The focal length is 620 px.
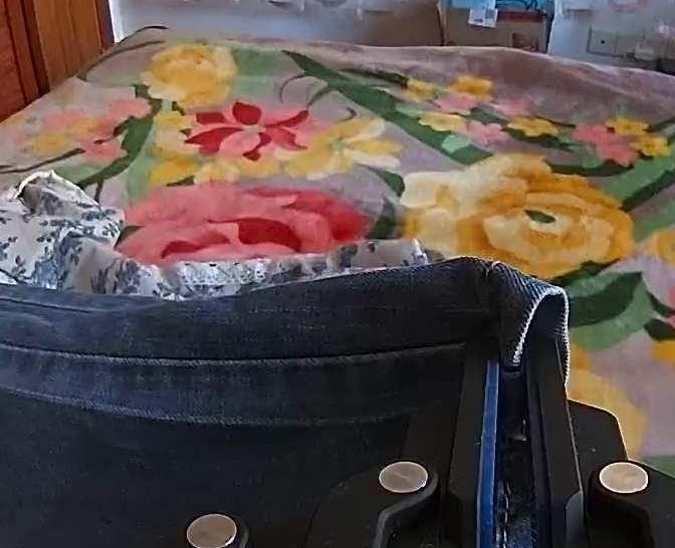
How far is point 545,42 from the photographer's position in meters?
1.471

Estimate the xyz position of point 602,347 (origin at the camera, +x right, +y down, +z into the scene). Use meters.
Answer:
(0.258, 0.078, 0.575)

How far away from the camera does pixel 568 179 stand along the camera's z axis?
81.7cm

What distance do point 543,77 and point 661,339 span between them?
24.84 inches

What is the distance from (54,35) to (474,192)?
1.694 m

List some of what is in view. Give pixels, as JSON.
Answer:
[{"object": "pants", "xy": [11, 480]}, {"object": "waistband", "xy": [162, 319]}]

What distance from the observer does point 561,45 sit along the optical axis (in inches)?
63.49

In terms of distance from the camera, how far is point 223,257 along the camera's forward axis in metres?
0.721

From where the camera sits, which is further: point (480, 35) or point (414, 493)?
point (480, 35)

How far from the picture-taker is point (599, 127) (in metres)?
0.918

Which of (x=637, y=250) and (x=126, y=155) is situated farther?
(x=126, y=155)

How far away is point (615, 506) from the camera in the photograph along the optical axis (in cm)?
6.7

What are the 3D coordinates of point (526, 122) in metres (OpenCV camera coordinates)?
(0.300, -0.243, 0.942)

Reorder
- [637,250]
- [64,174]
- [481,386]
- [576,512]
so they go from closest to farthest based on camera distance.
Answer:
[576,512]
[481,386]
[637,250]
[64,174]

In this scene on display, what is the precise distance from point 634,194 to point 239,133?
60.9cm

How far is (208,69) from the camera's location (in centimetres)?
112.9

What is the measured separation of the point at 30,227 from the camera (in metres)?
0.646

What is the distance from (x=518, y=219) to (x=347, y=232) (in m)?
0.216
